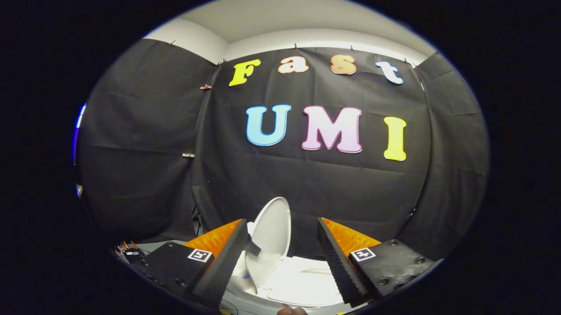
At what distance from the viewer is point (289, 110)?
0.895m

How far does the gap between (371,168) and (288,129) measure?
581 mm

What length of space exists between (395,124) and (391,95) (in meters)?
0.253

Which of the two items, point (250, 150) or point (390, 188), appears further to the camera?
point (250, 150)

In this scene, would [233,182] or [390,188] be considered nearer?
[390,188]

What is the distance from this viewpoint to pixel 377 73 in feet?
2.268

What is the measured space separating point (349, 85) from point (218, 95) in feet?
3.658

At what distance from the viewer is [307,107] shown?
2.818ft

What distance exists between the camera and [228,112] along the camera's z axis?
1.047m

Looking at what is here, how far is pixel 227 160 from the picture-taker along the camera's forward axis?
1046mm

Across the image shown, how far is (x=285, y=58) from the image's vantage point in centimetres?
91.8

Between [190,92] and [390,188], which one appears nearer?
[390,188]

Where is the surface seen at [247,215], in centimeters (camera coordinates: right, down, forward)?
(-28.8, 45.9, 100.4)

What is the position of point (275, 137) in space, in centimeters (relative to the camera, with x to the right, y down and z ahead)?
(-6.6, -19.7, 91.8)

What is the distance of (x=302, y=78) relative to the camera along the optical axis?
87.3cm

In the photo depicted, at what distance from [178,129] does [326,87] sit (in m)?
1.202

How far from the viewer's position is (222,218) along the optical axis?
111.3cm
